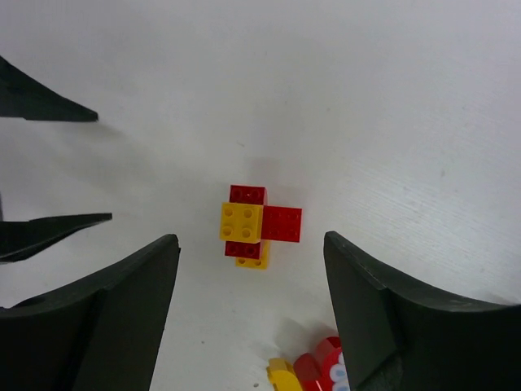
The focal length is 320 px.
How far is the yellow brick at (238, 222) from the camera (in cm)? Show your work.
Physical size: about 3.4 cm
Edge pixels: (220, 221), (261, 224)
Size in pixels = sqrt((261 - 220)^2 + (224 - 221)^2) = 41 px
Distance from the camera = focal length * physical size / size in pixels = 320 * 3.4 / 41 = 26.5 cm
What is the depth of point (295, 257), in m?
0.330
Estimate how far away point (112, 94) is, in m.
0.374
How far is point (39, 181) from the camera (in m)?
0.385
